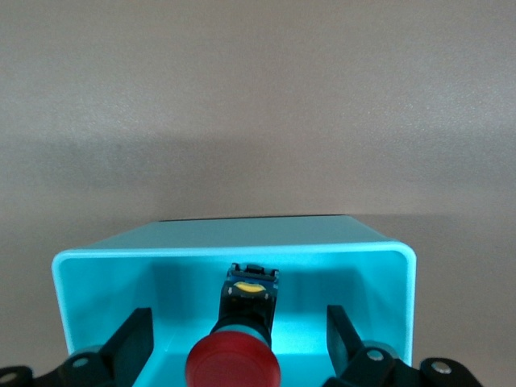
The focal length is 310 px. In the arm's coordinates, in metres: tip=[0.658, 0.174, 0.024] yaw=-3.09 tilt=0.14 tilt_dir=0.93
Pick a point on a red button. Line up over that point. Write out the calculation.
Red button: at (234, 367)
Going straight down, the gripper lands at: (248, 286)
Gap right in the picture ≈ 0.005 m (measured parallel to the ground, though from here the point appears left of the landing spot)
Gap up in the picture ≈ 0.009 m (measured parallel to the ground, though from here the point appears below the landing spot)
Picture right, in the arm's axes = (cos(yaw), sin(yaw)) = (cos(-3.09), sin(-3.09)) = (-0.999, -0.052)
Picture up, in the arm's axes = (-sin(yaw), cos(yaw)) = (0.052, -0.999)
Move = gap right × picture right + gap up × picture up = 0.005 × (-0.999, -0.052) + 0.009 × (0.052, -0.999) = (-0.005, -0.009) m
Target = tip + move = (0.658, 0.174) + (-0.005, -0.009) = (0.653, 0.165) m
Distance to move = √((-0.005)² + (-0.009)²) = 0.010 m
Lined up to begin with (within 0.02 m)? 0.010 < 0.02, so yes
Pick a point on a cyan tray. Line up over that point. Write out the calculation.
Cyan tray: at (387, 266)
Going straight down, the gripper lands at: (248, 286)
Gap right in the picture ≈ 0.069 m
Gap up in the picture ≈ 0.034 m
Picture right, in the arm's axes = (cos(yaw), sin(yaw)) = (cos(-3.09), sin(-3.09)) = (-0.999, -0.052)
Picture up, in the arm's axes = (-sin(yaw), cos(yaw)) = (0.052, -0.999)
Move = gap right × picture right + gap up × picture up = 0.069 × (-0.999, -0.052) + 0.034 × (0.052, -0.999) = (-0.067, -0.038) m
Target = tip + move = (0.658, 0.174) + (-0.067, -0.038) = (0.591, 0.136) m
Distance to move = √((-0.067)² + (-0.038)²) = 0.077 m
Lined up to begin with (within 0.02 m)? 0.077 ≥ 0.02, so no
